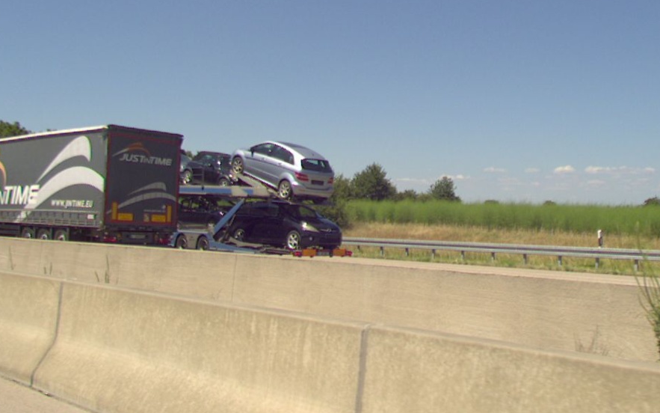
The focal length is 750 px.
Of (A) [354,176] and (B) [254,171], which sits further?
(B) [254,171]

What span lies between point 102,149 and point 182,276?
15.6m

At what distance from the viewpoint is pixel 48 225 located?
2596 centimetres

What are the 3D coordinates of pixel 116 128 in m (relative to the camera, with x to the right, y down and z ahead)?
(-6.29, -2.28, 22.83)

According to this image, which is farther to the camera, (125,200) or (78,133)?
(78,133)

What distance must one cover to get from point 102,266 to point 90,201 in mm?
14102

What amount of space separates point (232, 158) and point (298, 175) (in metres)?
2.15

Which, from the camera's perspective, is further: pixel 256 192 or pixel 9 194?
pixel 9 194

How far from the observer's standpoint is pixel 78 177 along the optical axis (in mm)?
24571

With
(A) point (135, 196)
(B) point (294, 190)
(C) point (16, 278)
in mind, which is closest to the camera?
(C) point (16, 278)

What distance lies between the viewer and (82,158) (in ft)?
80.2

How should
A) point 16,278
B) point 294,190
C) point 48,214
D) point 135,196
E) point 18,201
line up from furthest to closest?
point 18,201 → point 48,214 → point 294,190 → point 135,196 → point 16,278

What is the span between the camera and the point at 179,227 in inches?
887

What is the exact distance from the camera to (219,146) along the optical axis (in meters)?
23.3

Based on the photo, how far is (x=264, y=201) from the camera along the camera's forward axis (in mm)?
25005

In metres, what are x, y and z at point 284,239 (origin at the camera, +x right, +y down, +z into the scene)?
(-1.46, 1.03, 24.76)

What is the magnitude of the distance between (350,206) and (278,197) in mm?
2594

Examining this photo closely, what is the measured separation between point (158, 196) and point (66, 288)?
1097 centimetres

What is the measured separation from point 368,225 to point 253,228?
419 centimetres

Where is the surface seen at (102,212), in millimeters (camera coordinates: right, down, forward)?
(-6871, 160, 23392)

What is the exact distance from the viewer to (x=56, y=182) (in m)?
25.4

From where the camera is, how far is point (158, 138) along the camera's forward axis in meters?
21.9

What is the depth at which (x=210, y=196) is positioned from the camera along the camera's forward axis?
23.2 meters
